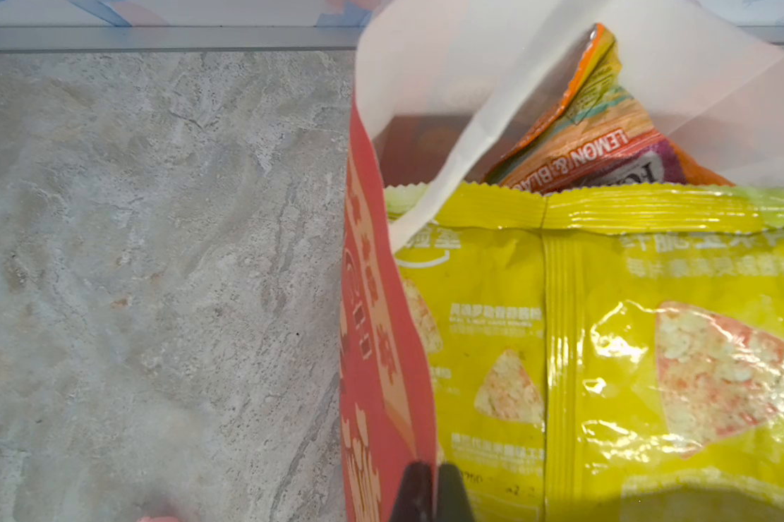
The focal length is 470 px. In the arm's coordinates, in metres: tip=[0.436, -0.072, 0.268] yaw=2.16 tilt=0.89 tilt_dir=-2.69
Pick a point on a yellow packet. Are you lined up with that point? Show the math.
Yellow packet: pixel (615, 309)
Going straight down, the gripper lands at: (374, 453)
Error right in the image ~ 0.054 m
Error up in the image ~ 0.039 m
Image right, in the arm's axes = (cos(yaw), sin(yaw)) = (cos(2.16), sin(2.16)) = (-0.556, 0.831)
Image up, in the arm's axes = (-sin(yaw), cos(yaw)) = (-0.831, -0.556)
Move = error right * image right + error up * image up = 0.054 * (-0.556, 0.831) + 0.039 * (-0.831, -0.556) = (-0.062, 0.023) m
Target = tip + move = (0.436, -0.072) + (-0.062, 0.023) = (0.374, -0.049) m
Distance to move = sqrt((-0.062)**2 + 0.023**2) = 0.066 m
Lined up (within 0.02 m)? 0.066 >= 0.02, so no
